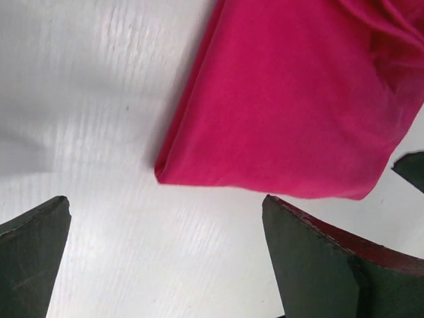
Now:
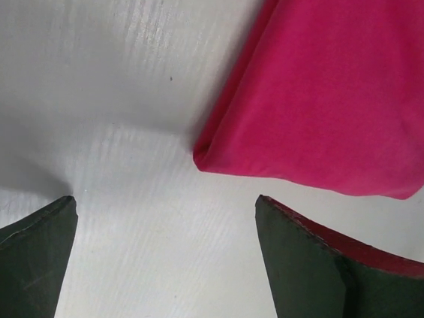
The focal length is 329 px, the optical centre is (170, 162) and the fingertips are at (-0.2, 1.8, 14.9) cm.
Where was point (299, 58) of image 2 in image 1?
[235, 84]
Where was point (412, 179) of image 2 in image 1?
[362, 181]
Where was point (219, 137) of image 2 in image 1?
[174, 154]
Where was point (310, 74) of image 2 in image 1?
[247, 97]
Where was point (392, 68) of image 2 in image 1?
[321, 88]
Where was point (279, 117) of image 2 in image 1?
[225, 134]
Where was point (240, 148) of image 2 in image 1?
[193, 162]
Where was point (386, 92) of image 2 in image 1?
[321, 108]
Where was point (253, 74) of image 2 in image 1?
[196, 100]
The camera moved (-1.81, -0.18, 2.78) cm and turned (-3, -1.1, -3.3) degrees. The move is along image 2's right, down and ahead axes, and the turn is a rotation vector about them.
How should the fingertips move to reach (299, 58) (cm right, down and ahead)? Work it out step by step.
In image 1: (235, 84)
Lens distortion: small
Without the rotation = (235, 84) rotated by (3, 1.1, 3.3) degrees = (247, 69)
Parallax in x = 247 - 299 = -52 px
Pixels from centre = 247 - 170 = 77 px
Depth = (focal length × move right - pixels from centre × move ahead) / parallax = (329 × (-1.81) - 77 × 2.78) / (-52) = (-595.49 - 214.06) / (-52) = -809.55 / (-52) = 15.6 cm
Right of the camera = (x - centre x) × depth / focal length = (299 - 170) × 15.6 / 329 = 6.1 cm
Down from the camera = (y - centre y) × depth / focal length = (58 - 162) × 15.6 / 329 = -4.9 cm
Offset = (right, down, depth) - fingertips = (6.1, -4.9, 15.6) - (-0.2, 1.8, 14.9) = (6.3, -6.7, 0.7) cm
Between the fingers? no
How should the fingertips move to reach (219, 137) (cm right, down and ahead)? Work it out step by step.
In image 1: (174, 154)
Lens distortion: small
Without the rotation = (174, 154) rotated by (3, 1.1, 3.3) degrees = (181, 137)
Parallax in x = 181 - 219 = -38 px
Pixels from centre = 181 - 170 = 11 px
Depth = (focal length × move right - pixels from centre × move ahead) / parallax = (329 × (-1.81) - 11 × 2.78) / (-38) = (-595.49 - 30.58) / (-38) = -626.07 / (-38) = 16.5 cm
Right of the camera = (x - centre x) × depth / focal length = (219 - 170) × 16.5 / 329 = 2.5 cm
Down from the camera = (y - centre y) × depth / focal length = (137 - 162) × 16.5 / 329 = -1.3 cm
Offset = (right, down, depth) - fingertips = (2.5, -1.3, 16.5) - (-0.2, 1.8, 14.9) = (2.7, -3.1, 1.6) cm
Between the fingers? no
